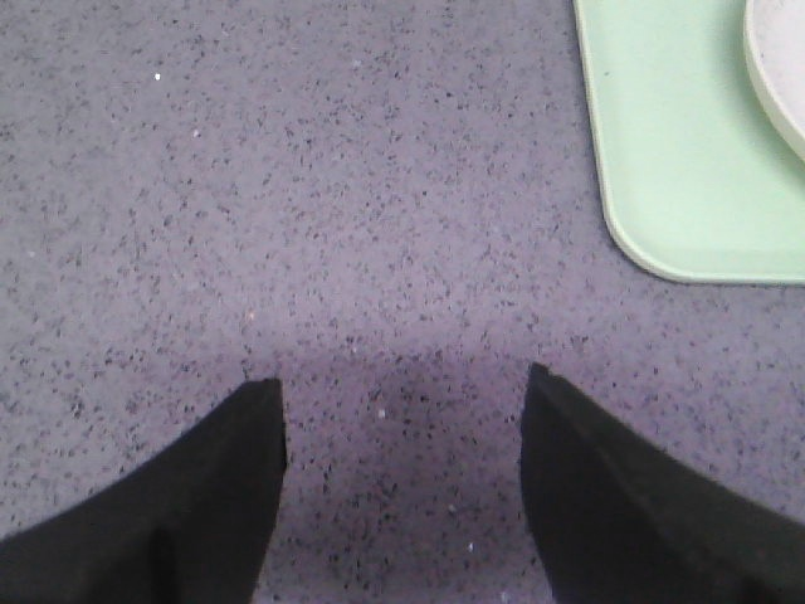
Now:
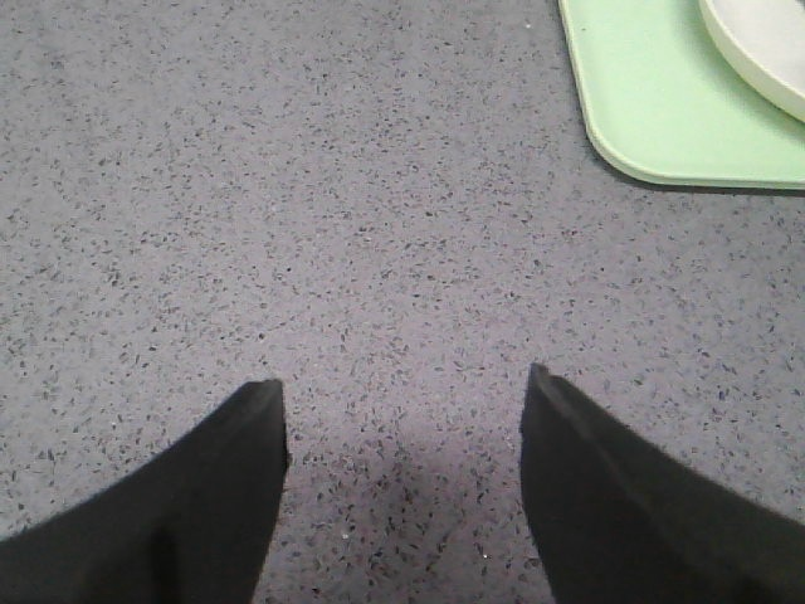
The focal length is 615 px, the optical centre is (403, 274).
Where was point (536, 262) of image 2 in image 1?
hidden
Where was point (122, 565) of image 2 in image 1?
on the gripper
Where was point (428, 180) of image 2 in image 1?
[424, 275]
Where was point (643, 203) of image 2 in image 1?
[663, 298]
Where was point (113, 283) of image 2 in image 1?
[76, 416]
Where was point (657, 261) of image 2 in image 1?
[675, 375]
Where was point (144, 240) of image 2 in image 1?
[108, 360]
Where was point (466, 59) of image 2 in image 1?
[470, 114]
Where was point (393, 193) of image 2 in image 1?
[384, 292]
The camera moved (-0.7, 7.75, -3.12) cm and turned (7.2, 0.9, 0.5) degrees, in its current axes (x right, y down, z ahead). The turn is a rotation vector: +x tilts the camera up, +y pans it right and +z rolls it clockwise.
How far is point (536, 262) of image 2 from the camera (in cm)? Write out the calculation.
Same point in image 1: hidden, so can't triangulate
Estimated depth ~ 27.2 cm
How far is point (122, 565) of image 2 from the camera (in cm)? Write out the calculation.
Same point in image 1: it moves with the camera, so can't triangulate
Estimated depth ~ 6.4 cm
